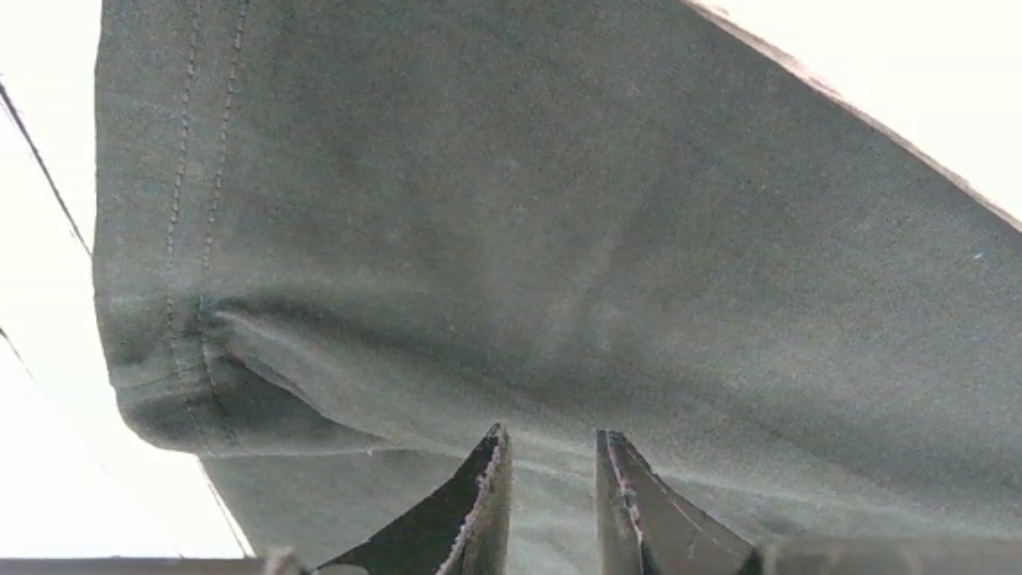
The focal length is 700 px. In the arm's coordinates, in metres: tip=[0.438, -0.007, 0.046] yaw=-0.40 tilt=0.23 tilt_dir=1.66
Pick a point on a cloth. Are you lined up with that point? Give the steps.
Cloth: at (442, 181)
Going straight down, the gripper lands at: (570, 356)
Offset right in the picture ≈ -0.026 m
Offset up in the picture ≈ 0.044 m
Picture right, in the arm's axes = (cos(yaw), sin(yaw)) = (cos(-0.40), sin(-0.40)) = (0.921, -0.389)
Picture up, in the arm's axes = (-sin(yaw), cos(yaw)) = (0.389, 0.921)
Move = offset right × picture right + offset up × picture up = -0.026 × (0.921, -0.389) + 0.044 × (0.389, 0.921) = (-0.007, 0.051) m
Target = tip + move = (0.438, -0.007) + (-0.007, 0.051) = (0.431, 0.044) m
Length of the move = √((-0.007)² + 0.051²) = 0.051 m
Lined up (within 0.02 m)? 0.051 ≥ 0.02, so no
